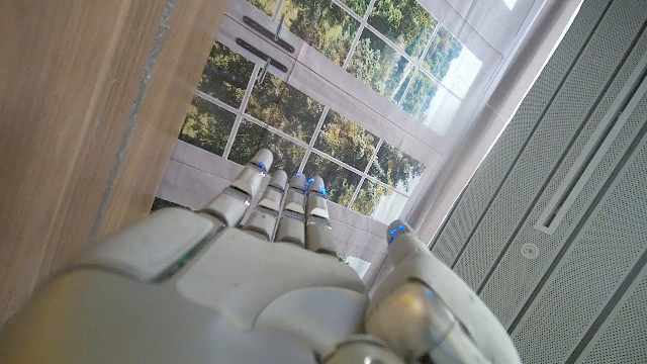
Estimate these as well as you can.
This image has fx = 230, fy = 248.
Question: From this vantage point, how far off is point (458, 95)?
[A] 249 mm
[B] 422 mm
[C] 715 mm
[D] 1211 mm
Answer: C

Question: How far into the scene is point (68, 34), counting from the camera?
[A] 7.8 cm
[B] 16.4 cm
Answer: B

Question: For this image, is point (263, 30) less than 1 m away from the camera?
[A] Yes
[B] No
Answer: A

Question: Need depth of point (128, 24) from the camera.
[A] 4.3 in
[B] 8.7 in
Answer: B

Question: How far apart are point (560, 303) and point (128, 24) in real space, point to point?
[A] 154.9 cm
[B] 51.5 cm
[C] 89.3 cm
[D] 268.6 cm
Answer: A

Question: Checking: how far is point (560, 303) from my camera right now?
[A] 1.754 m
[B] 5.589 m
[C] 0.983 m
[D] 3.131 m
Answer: C

